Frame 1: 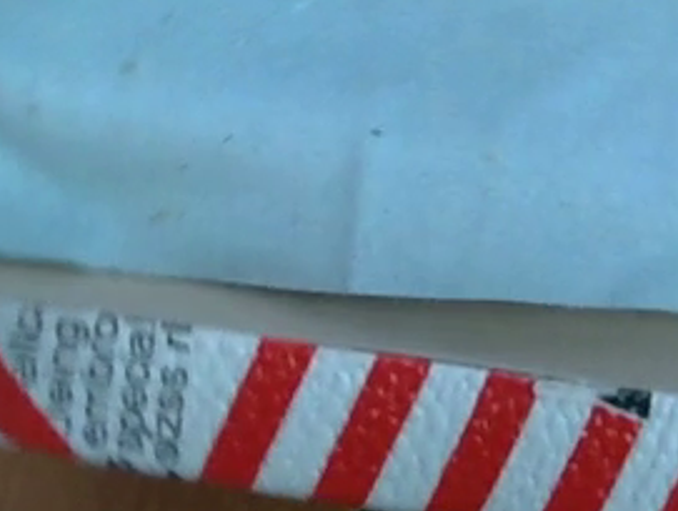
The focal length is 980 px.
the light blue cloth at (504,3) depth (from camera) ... 11.1 cm
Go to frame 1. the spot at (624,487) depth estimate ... 6.3 cm
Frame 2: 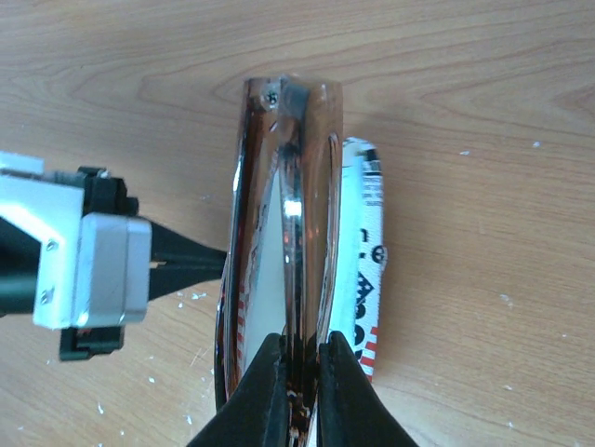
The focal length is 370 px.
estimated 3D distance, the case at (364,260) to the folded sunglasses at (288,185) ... 12.9 cm
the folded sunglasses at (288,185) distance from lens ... 7.4 cm
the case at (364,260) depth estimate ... 19.4 cm
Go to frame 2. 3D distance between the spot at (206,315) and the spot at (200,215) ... 7.9 cm
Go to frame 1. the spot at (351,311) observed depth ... 11.3 cm
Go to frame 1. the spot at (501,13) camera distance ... 11.2 cm
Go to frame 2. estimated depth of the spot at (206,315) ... 28.5 cm
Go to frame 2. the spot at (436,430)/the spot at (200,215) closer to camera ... The spot at (436,430)
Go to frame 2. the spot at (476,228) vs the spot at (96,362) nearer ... The spot at (476,228)
